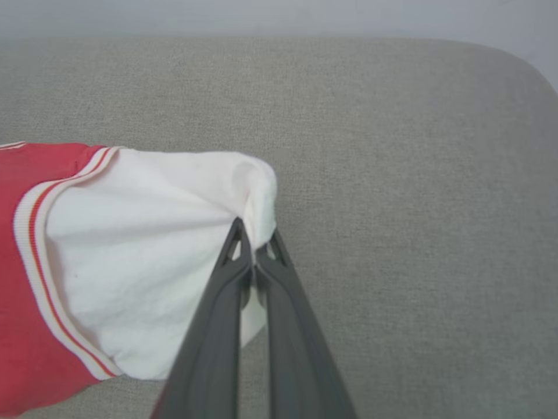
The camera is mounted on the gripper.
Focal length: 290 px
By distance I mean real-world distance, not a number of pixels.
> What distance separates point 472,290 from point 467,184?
It comes to 85 mm.
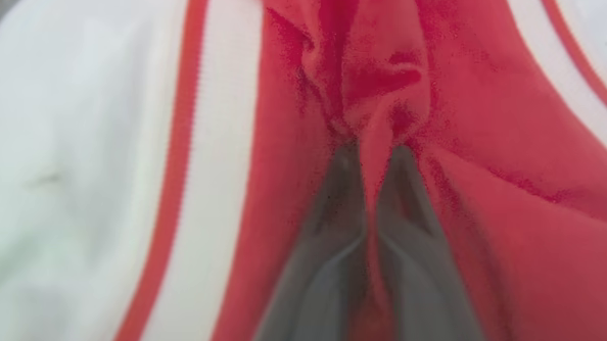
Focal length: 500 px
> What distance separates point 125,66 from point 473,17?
It comes to 76 mm.
